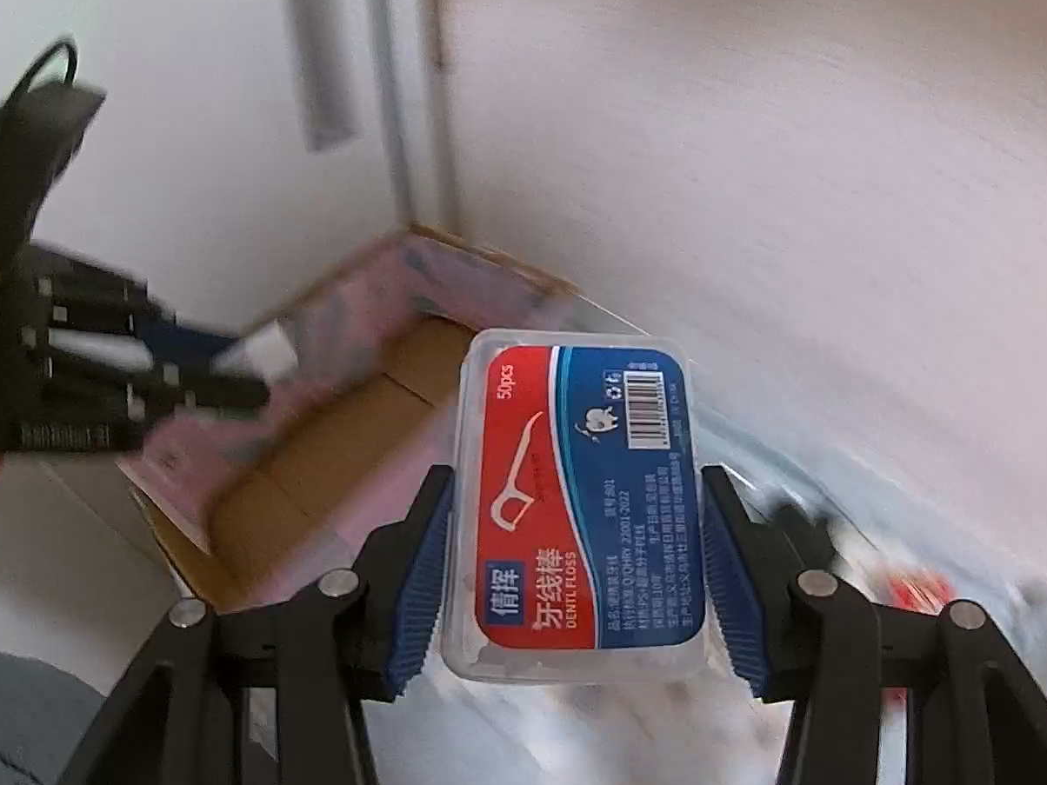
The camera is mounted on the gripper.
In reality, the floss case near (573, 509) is 5.1cm wide.
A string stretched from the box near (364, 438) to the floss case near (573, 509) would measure 33.0cm.
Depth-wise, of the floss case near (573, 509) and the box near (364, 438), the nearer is the floss case.
